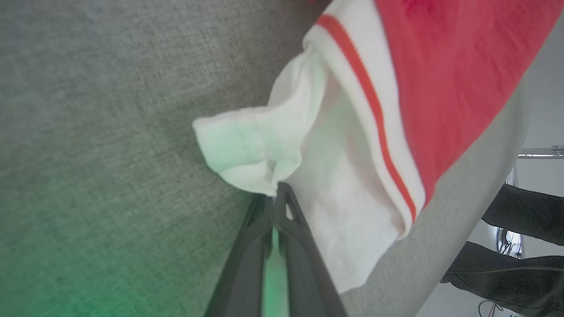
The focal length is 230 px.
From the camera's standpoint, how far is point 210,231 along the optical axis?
0.275 feet

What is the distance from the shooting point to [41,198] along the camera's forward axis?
6.0 centimetres

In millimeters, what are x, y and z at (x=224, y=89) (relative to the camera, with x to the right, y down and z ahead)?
(-20, -25, 82)

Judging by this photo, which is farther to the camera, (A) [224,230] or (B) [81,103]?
(A) [224,230]

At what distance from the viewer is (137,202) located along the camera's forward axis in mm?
71

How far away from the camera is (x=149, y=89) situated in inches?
2.77

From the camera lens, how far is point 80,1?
60 mm

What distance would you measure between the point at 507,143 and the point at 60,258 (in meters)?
0.37

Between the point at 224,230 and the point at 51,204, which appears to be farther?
the point at 224,230

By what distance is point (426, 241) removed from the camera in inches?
7.17

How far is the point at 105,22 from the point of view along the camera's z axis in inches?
2.50

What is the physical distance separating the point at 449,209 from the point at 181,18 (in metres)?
0.23

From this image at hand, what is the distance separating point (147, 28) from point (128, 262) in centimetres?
7.3

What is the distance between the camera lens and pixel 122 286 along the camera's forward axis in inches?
2.81

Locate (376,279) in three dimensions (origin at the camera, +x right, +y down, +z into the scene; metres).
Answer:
(0.060, 0.078, 0.151)

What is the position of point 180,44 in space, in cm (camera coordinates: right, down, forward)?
(-3.3, -3.7, 7.4)

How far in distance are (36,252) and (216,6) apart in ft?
0.30

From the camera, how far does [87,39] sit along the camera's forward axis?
62 millimetres

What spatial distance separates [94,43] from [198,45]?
3.0cm

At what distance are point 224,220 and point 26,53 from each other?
7.5cm
